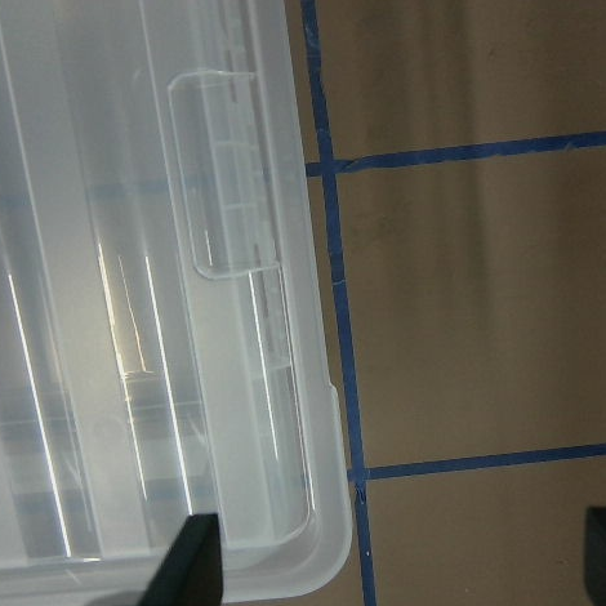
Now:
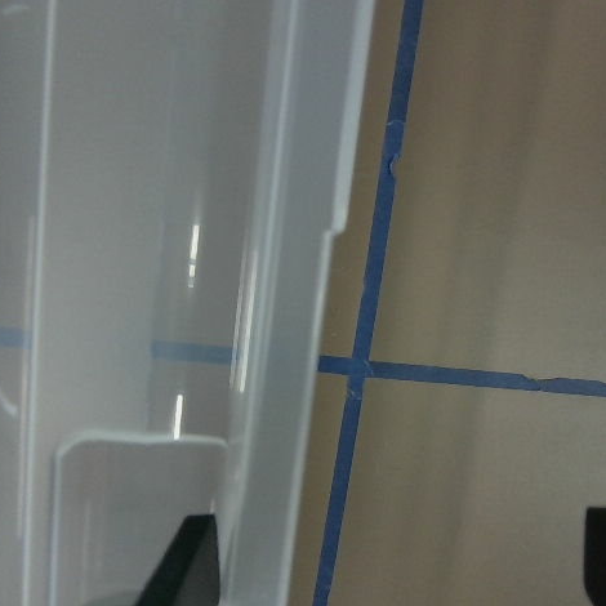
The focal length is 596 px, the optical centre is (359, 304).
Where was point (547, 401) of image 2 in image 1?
out of view
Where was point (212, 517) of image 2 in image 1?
on the gripper
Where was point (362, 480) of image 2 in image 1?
out of view
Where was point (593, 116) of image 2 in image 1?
out of view
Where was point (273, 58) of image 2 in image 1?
out of view
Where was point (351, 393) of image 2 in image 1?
out of view
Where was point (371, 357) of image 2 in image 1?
out of view
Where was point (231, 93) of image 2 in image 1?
out of view
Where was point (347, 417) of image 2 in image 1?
out of view
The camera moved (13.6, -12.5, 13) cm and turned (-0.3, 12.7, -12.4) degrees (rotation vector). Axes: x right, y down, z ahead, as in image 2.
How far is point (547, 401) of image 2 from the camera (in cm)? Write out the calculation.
Same point in image 1: out of view, so can't triangulate
Depth: about 37.0 cm
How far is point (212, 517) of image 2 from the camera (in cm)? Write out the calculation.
Same point in image 1: it moves with the camera, so can't triangulate
Depth: about 13.9 cm
